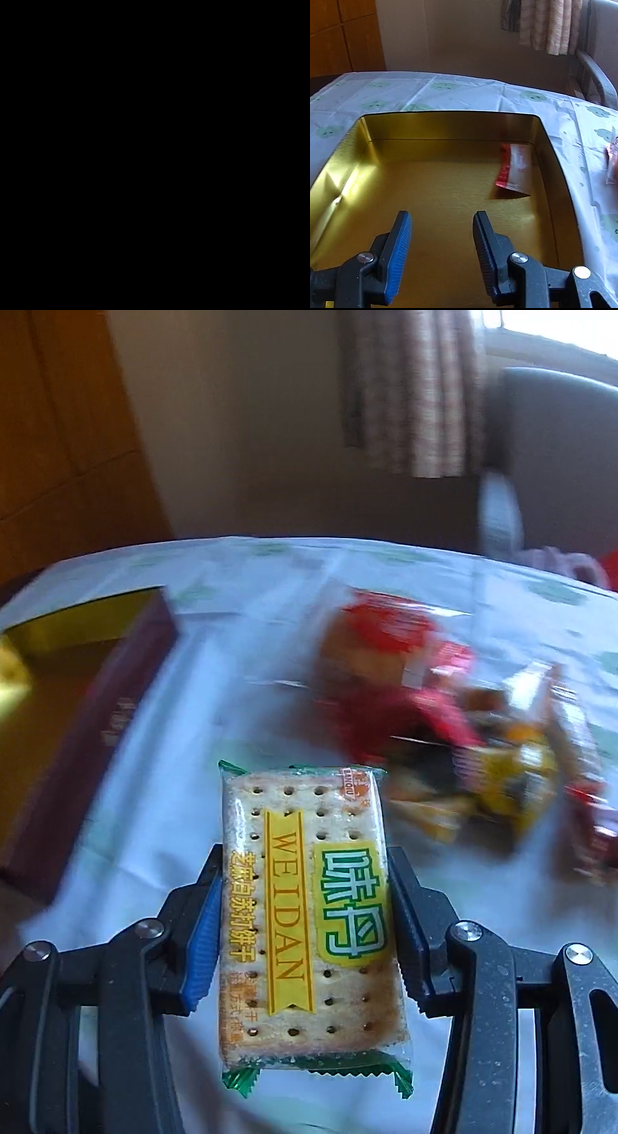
quick check: the gold tin box at (551, 155) or the white tablecloth at (446, 89) closer to cam?
the gold tin box
Checking: how far is the point at (615, 167) from my camera right now?
approximately 11.0in
Along the viewing direction, how far away is the point at (469, 58)?
approximately 54.9in
